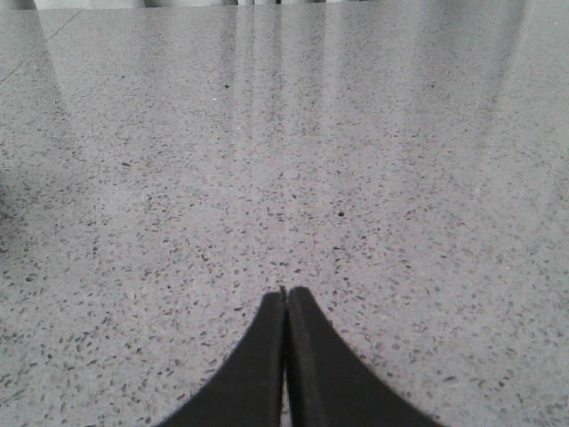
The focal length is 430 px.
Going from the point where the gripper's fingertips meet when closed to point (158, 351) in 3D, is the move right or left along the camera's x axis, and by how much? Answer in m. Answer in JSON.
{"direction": "left", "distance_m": 0.046}

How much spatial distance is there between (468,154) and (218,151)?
149 mm

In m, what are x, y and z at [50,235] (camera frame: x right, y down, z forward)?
(-0.111, 0.014, 0.205)

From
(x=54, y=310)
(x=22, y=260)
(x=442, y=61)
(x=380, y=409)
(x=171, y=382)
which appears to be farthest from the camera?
(x=442, y=61)

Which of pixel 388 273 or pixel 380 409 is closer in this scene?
pixel 380 409

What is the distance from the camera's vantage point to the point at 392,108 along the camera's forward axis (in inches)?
12.19

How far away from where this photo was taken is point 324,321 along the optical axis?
9.4cm

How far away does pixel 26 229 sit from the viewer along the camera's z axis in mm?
208

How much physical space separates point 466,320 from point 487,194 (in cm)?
8.7

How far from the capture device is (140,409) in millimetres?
138

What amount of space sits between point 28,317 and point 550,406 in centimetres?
18.4

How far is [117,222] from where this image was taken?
0.211 metres

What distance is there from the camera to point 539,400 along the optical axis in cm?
13.8

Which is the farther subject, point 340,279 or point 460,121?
point 460,121

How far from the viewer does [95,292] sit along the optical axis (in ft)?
0.579

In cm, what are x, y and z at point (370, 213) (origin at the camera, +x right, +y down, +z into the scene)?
(4.1, 0.4, 21.5)

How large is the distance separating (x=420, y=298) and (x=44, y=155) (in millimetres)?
228

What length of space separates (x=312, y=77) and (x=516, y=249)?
0.221 m

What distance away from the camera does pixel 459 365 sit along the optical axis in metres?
0.148

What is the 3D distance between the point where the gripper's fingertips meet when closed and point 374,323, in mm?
56

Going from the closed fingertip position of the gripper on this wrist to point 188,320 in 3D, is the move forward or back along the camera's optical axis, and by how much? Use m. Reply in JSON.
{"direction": "forward", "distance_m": 0.048}

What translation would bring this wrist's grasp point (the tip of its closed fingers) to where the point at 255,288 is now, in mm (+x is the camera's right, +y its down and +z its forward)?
(-14, 3, 60)

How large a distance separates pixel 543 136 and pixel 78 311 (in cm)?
27.3

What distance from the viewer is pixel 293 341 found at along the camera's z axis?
0.292 ft

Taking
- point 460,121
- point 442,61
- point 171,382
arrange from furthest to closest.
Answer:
1. point 442,61
2. point 460,121
3. point 171,382

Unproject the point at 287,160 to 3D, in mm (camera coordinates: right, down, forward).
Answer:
(0, -26, 257)

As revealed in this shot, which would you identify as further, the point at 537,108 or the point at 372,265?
the point at 537,108
